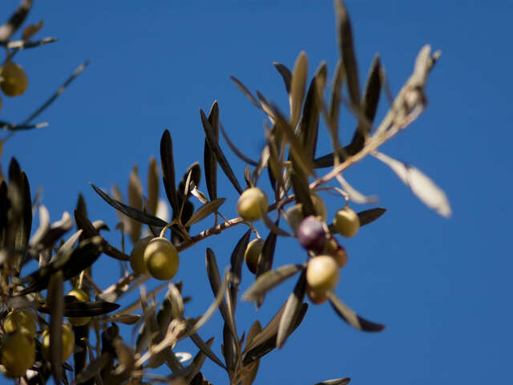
Input: In this image, which is closer: the olive leaf located at column 219, row 152 or the blurred leaf located at column 55, row 323?
Output: The blurred leaf
Input: Is the purple olive located at column 312, row 234's width under 3 cm? Answer yes or no.
Output: Yes
Input: How much distance separates the camera from the dried leaf located at column 211, row 154?
Output: About 57.5 cm
